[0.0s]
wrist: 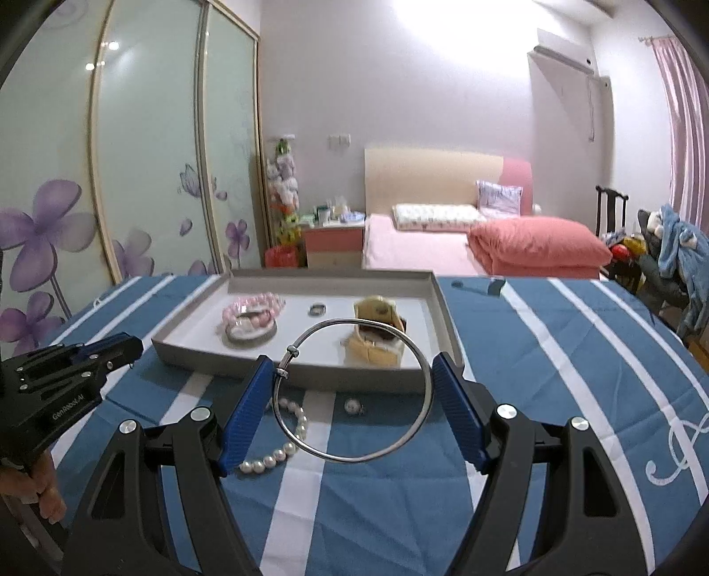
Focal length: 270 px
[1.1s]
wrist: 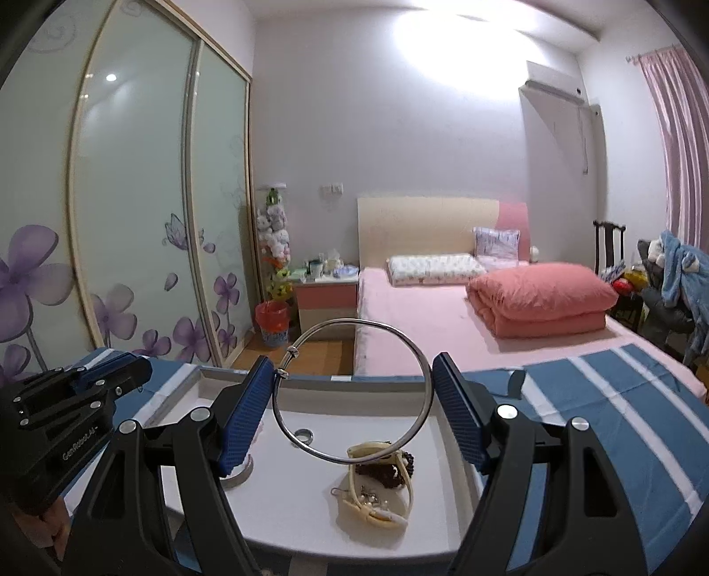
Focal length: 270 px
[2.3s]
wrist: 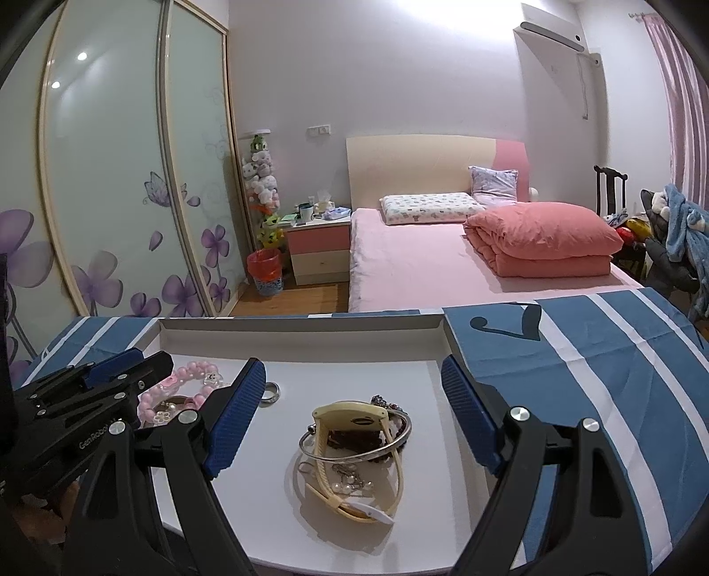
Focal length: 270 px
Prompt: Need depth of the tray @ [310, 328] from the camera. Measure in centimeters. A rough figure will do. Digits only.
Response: 26

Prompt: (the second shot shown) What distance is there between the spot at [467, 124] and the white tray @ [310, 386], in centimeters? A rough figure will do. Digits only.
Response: 237

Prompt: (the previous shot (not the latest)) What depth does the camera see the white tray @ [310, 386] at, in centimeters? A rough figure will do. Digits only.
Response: 32

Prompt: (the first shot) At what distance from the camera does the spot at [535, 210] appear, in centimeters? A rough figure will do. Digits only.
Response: 197

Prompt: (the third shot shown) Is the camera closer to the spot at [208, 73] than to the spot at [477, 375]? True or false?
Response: false

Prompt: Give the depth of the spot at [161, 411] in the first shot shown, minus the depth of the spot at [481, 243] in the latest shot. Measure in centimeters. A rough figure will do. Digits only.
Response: -101

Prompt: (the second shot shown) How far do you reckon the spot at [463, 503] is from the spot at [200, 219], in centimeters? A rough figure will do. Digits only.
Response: 170

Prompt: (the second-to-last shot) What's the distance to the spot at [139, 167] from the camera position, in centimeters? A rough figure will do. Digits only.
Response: 87

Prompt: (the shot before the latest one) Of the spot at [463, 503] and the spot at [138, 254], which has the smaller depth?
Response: spot at [463, 503]

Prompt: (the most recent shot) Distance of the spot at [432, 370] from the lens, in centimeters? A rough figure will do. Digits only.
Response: 22

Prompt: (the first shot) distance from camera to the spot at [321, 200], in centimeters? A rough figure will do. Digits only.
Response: 223

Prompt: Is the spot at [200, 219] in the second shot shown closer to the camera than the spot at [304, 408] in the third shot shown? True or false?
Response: false

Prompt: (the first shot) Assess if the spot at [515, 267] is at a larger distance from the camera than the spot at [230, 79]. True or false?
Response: false

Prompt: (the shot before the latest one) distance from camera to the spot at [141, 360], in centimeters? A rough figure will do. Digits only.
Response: 15

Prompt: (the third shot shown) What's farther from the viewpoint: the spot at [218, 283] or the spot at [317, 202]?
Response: spot at [317, 202]

